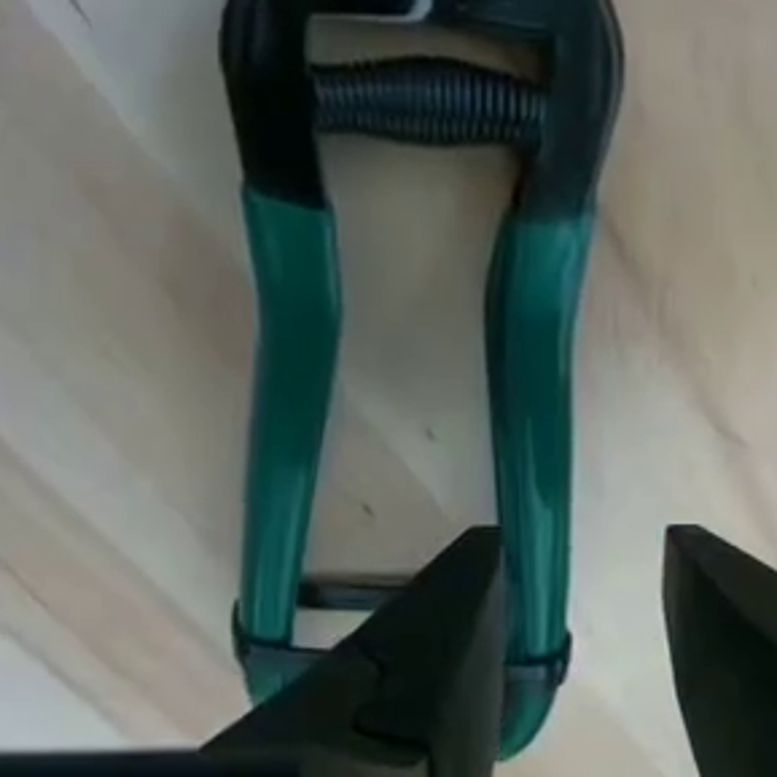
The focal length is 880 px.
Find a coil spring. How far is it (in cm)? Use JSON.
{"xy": [404, 100], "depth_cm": 10.6}
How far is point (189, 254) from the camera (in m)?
0.118
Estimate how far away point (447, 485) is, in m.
0.136
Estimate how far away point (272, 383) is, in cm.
11.8
